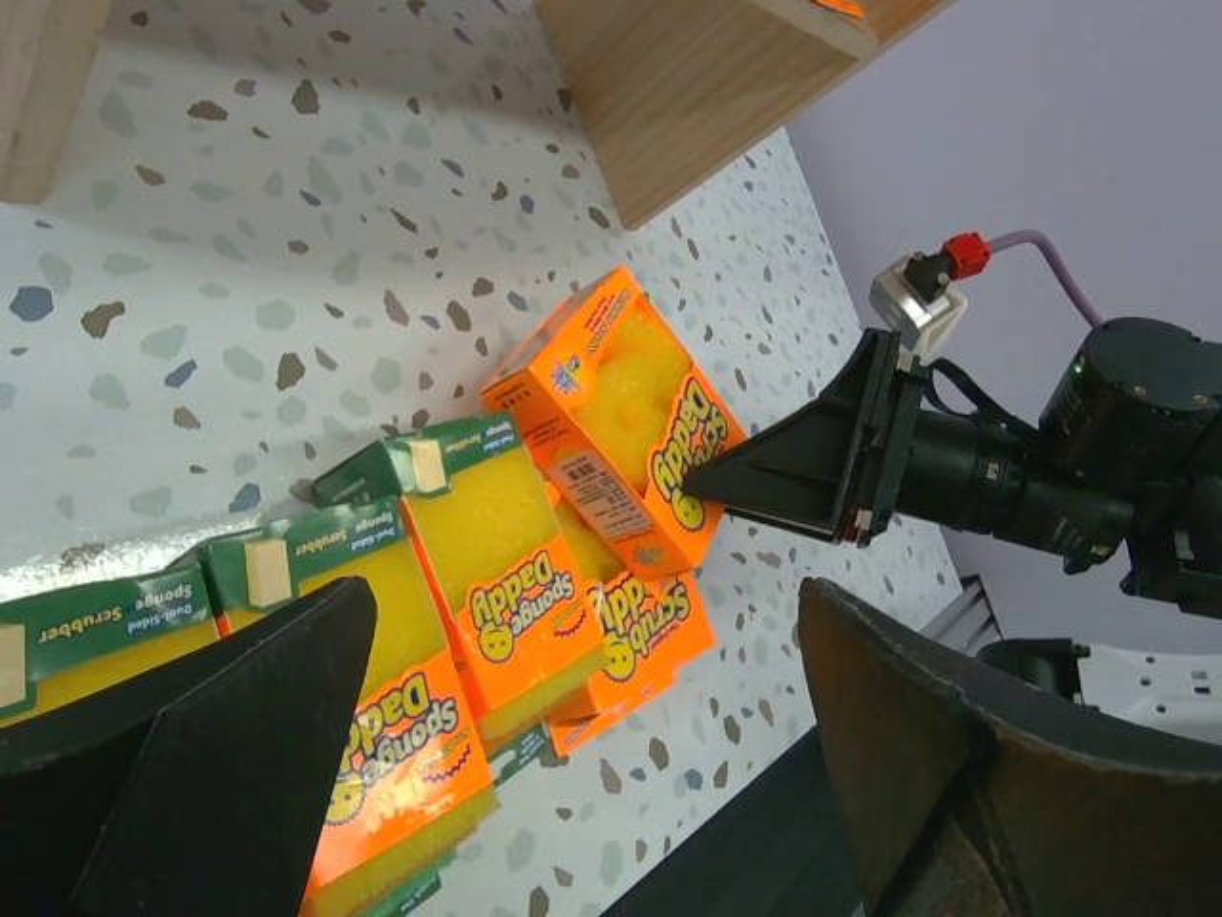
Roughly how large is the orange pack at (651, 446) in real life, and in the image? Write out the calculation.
True size ≈ 13.2 cm
Edges: (545, 324), (715, 520)
Size in pixels = sqrt((715 - 545)^2 + (520 - 324)^2) = 259 px
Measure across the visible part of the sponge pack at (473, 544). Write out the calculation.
True size ≈ 12.7 cm
Edges: (401, 439), (574, 691)
Size in pixels = sqrt((574 - 401)^2 + (691 - 439)^2) = 306 px
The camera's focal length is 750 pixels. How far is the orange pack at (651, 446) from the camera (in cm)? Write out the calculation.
Depth = focal length * true size / size in pixels = 750 * 13.2 / 259 = 38.2 cm
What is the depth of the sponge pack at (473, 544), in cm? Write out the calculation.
Depth = focal length * true size / size in pixels = 750 * 12.7 / 306 = 31.1 cm
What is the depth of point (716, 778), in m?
0.45
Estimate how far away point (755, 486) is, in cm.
37.1
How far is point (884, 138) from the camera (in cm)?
83.0
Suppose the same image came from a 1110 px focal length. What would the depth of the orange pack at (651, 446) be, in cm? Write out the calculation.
Depth = focal length * true size / size in pixels = 1110 * 13.2 / 259 = 56.6 cm
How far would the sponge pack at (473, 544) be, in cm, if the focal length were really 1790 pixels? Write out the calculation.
Depth = focal length * true size / size in pixels = 1790 * 12.7 / 306 = 74.3 cm
